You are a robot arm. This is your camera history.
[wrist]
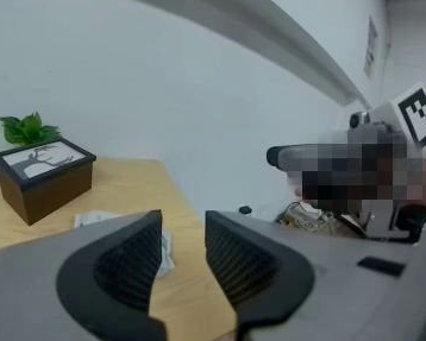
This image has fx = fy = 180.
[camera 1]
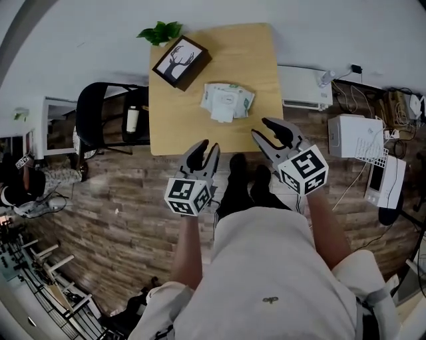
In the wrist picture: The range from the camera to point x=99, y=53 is forty-three centimetres.
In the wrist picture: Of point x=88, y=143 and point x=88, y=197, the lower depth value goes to point x=88, y=197.
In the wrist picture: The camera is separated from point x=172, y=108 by sixty-seven centimetres.
